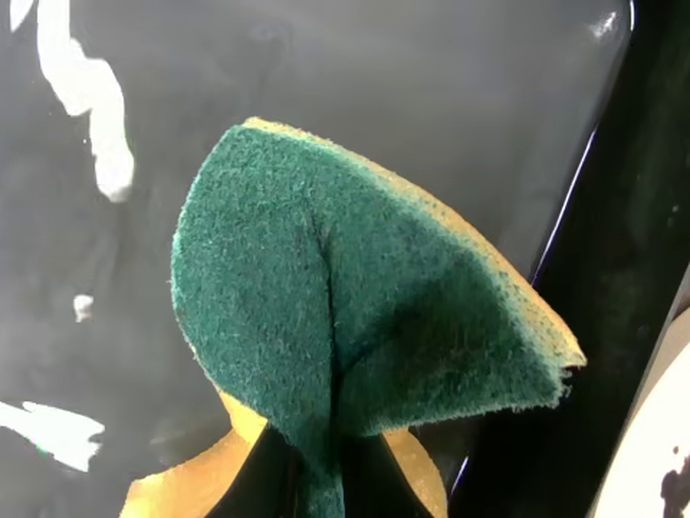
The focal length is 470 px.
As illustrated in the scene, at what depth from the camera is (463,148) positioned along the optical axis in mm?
130

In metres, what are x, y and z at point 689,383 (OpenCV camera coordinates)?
(0.110, 0.040, 0.153)

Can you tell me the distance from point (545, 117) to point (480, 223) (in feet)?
0.113

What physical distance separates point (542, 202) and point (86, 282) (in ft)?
0.413

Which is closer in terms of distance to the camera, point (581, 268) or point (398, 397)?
point (398, 397)

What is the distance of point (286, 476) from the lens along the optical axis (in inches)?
2.51

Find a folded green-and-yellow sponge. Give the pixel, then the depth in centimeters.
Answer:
[338,317], 8.2 centimeters

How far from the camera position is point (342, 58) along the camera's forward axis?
0.400 ft

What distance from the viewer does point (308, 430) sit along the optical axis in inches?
3.15

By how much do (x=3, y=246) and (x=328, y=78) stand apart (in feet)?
0.305

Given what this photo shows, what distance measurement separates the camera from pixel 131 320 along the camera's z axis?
0.394 ft

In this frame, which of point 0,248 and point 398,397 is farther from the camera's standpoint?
point 0,248

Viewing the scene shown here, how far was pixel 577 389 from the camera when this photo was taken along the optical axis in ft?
0.369

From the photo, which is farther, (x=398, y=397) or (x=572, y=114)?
(x=572, y=114)

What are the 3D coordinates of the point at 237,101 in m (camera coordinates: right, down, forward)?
(-0.028, -0.040, 0.119)

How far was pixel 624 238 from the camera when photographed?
4.46 inches

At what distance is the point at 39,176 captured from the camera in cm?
11.2

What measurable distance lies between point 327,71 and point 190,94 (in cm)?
3.6
